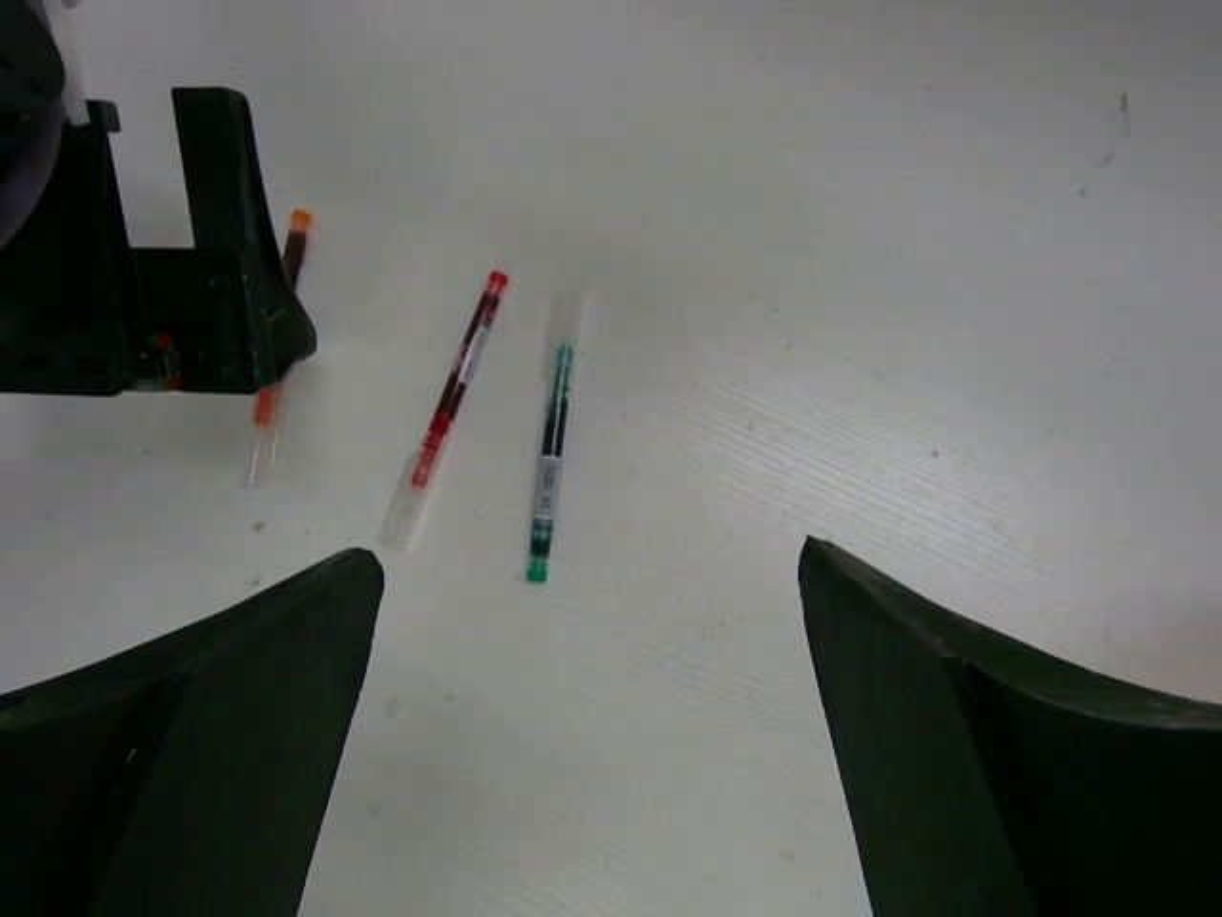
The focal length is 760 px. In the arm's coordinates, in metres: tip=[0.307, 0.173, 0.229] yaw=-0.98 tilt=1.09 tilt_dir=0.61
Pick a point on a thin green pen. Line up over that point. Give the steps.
Thin green pen: pixel (566, 310)
Where the gripper would land: (622, 599)
Gap right in the image ≈ -0.026 m
Gap up in the image ≈ 0.139 m
Image right, in the arm's axes = (cos(yaw), sin(yaw)) = (cos(-0.98), sin(-0.98)) = (0.557, -0.830)
Image up, in the arm's axes = (-sin(yaw), cos(yaw)) = (0.830, 0.557)
Move = gap right × image right + gap up × image up = -0.026 × (0.557, -0.830) + 0.139 × (0.830, 0.557) = (0.101, 0.099) m
Goal = tip + move = (0.307, 0.173) + (0.101, 0.099) = (0.408, 0.272) m
Distance to move = √(0.101² + 0.099²) = 0.141 m
Already lined up (within 0.02 m)? 0.141 ≥ 0.02, so no
